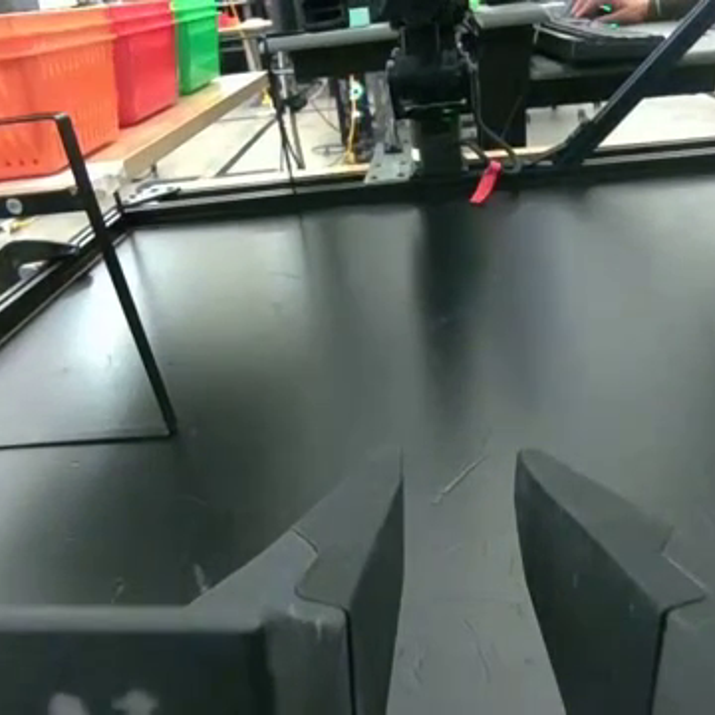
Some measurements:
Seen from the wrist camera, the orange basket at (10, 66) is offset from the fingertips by 0.200 meters to the left.
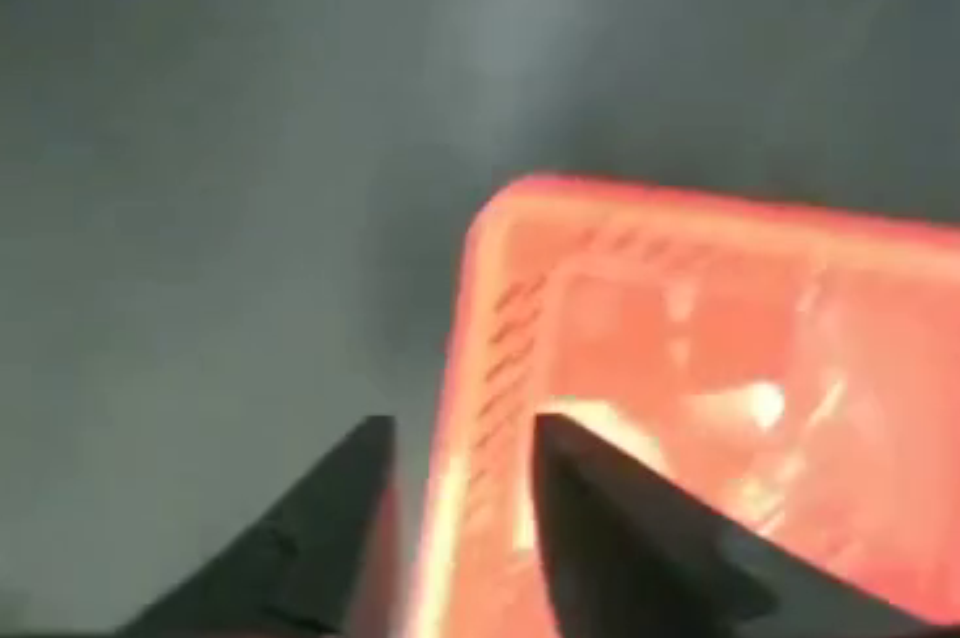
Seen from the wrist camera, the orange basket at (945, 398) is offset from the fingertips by 0.111 meters to the right.
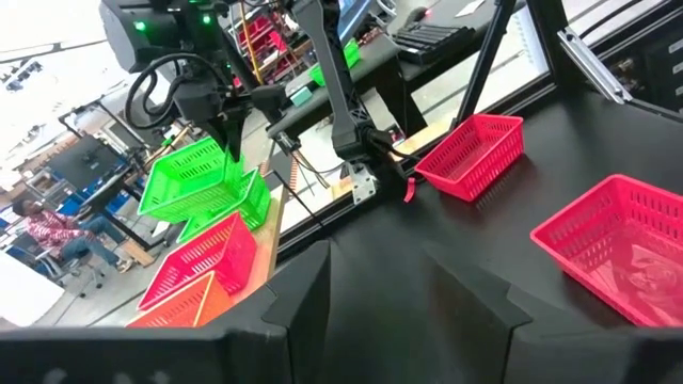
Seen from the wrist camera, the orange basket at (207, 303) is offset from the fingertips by 0.157 meters to the left.
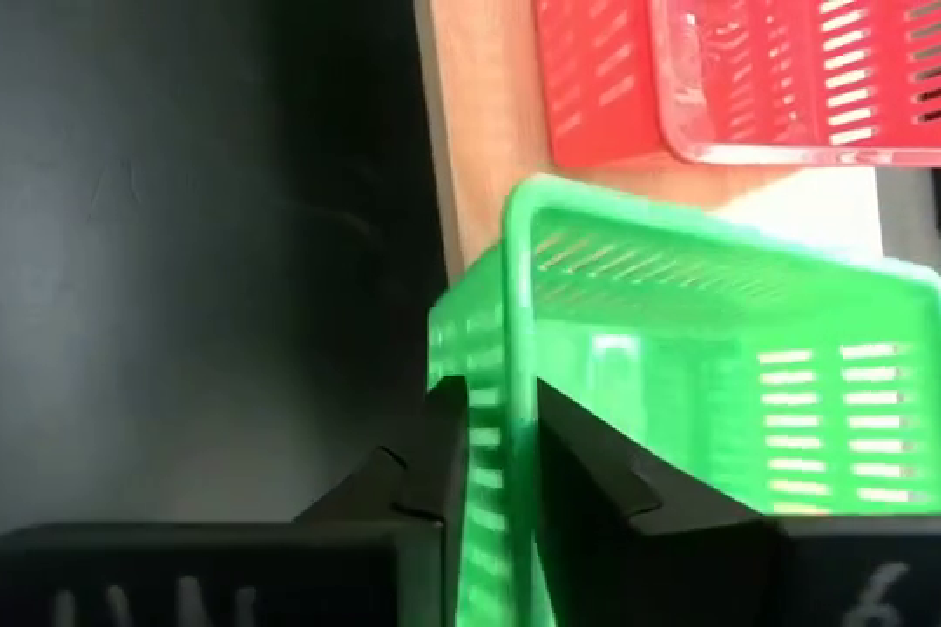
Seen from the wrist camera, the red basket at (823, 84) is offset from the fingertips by 0.130 meters to the right.
